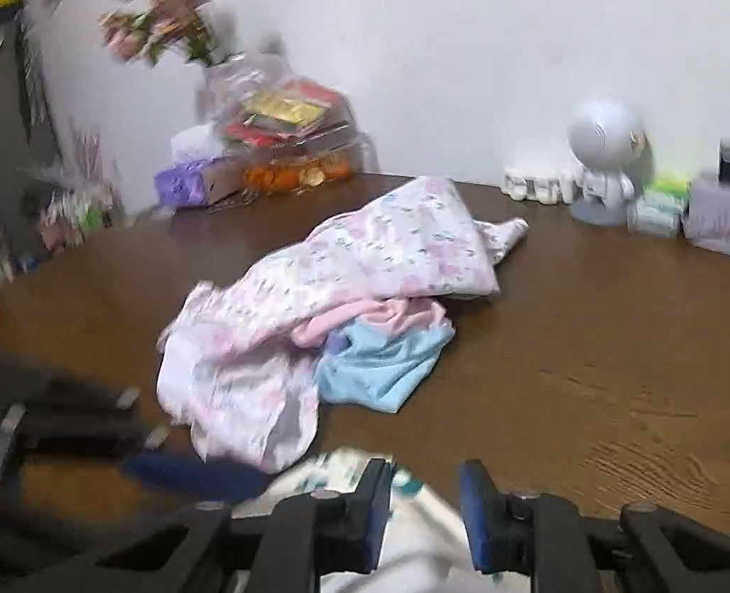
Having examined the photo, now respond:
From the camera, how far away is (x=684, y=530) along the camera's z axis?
70mm

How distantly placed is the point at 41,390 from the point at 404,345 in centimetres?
23.3

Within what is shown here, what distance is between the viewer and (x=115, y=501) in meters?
0.290

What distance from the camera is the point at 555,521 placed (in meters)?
0.079

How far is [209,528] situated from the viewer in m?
0.079

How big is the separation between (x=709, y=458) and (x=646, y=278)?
20.9 centimetres

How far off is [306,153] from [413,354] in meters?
0.532

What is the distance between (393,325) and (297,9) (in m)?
0.773

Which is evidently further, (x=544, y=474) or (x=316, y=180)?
(x=316, y=180)

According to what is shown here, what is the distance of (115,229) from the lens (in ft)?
2.735

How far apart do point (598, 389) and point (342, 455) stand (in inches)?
6.45

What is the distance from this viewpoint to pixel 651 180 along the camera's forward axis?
51.3 centimetres

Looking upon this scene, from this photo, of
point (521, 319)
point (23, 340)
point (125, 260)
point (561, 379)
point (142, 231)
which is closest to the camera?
point (561, 379)

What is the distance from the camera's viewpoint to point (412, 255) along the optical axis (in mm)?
397

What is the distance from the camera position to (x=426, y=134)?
2.596 feet

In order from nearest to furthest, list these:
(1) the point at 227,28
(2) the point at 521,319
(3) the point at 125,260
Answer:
(2) the point at 521,319, (3) the point at 125,260, (1) the point at 227,28

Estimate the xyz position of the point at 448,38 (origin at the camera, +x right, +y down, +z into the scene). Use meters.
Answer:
(0.108, -0.371, 0.678)

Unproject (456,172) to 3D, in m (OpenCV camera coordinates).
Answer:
(0.135, -0.190, 0.774)

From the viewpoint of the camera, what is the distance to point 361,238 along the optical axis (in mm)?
434

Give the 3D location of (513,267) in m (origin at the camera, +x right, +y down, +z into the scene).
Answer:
(0.133, -0.028, 0.459)

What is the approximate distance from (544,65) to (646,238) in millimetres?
268

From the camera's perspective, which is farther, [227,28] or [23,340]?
[227,28]

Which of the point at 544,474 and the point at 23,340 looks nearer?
the point at 544,474
